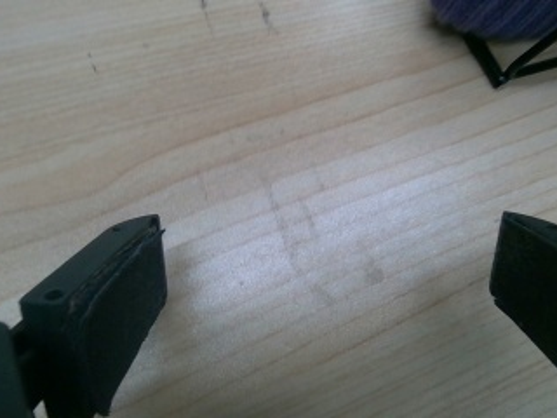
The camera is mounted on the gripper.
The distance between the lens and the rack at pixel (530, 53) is 12.6 cm.
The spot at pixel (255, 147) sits 12.8 cm from the camera.
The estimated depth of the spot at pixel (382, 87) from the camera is 13.6 cm.
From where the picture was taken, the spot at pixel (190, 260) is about 11.6 cm away.
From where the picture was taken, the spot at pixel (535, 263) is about 7.7 cm away.
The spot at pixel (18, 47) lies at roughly 13.4 cm from the camera.
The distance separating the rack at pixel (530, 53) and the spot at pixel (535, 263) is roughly 8.8 cm.
